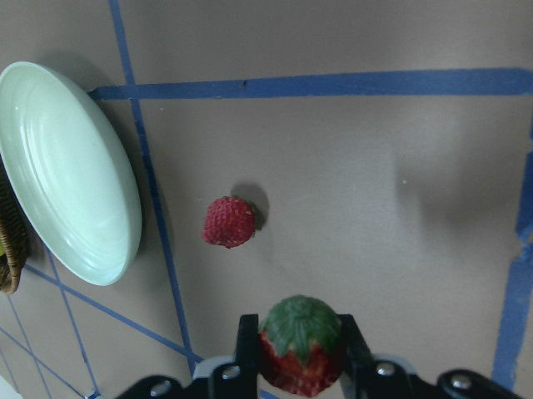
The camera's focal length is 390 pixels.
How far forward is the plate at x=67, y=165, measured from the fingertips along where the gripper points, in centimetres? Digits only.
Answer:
19.6
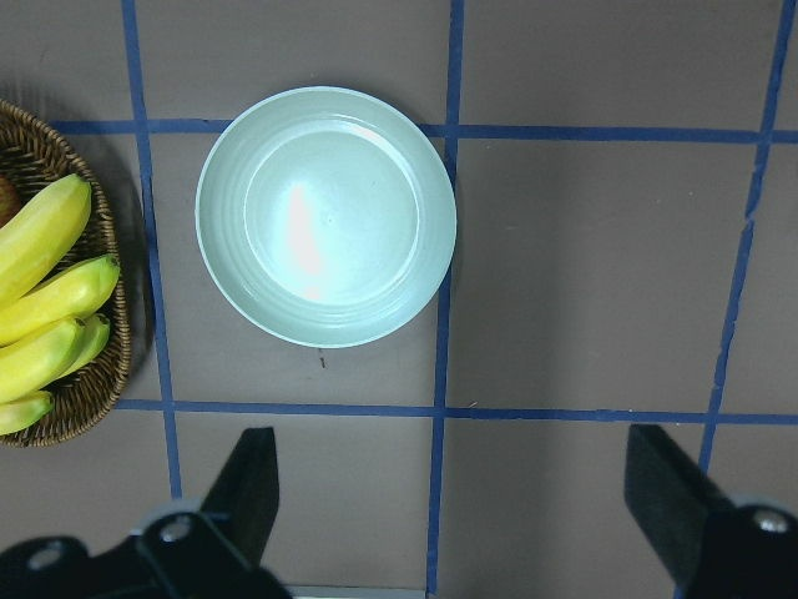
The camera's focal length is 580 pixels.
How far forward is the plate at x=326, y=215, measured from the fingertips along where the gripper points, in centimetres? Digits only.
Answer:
31.6
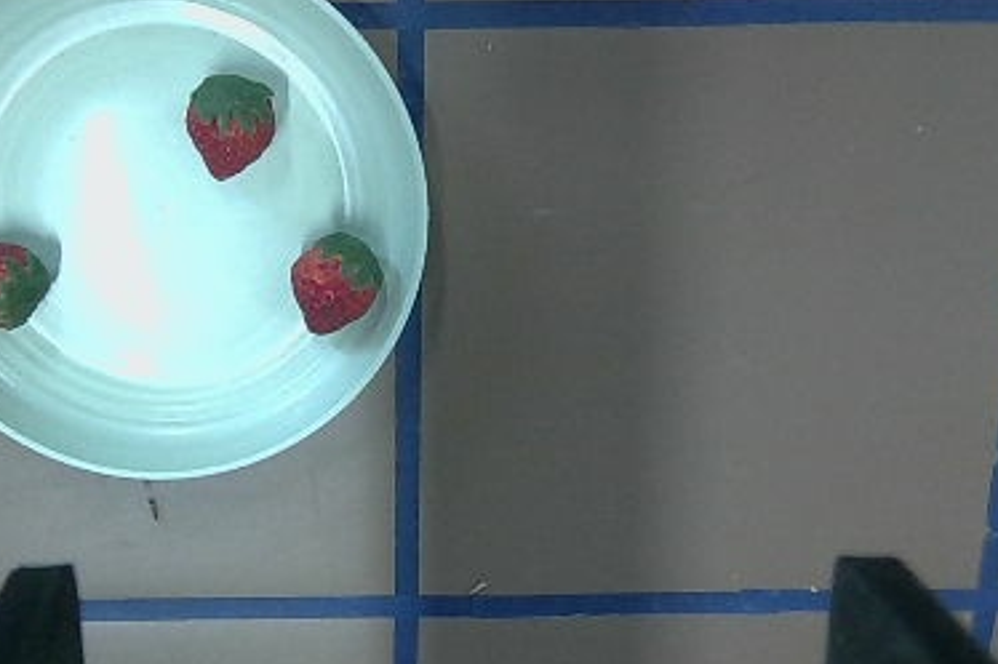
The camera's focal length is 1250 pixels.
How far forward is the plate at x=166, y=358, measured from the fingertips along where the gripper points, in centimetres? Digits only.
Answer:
31.5
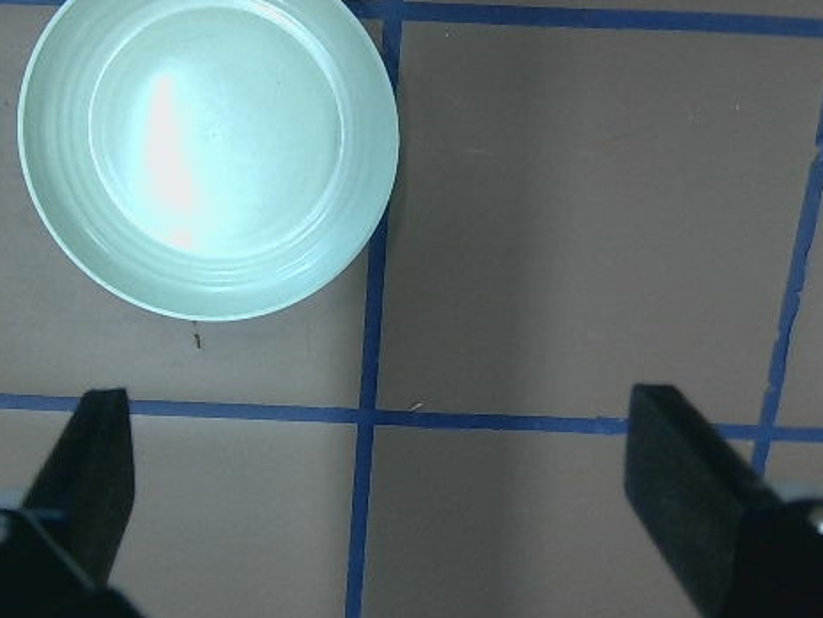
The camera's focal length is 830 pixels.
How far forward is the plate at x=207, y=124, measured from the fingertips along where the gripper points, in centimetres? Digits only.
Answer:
30.0
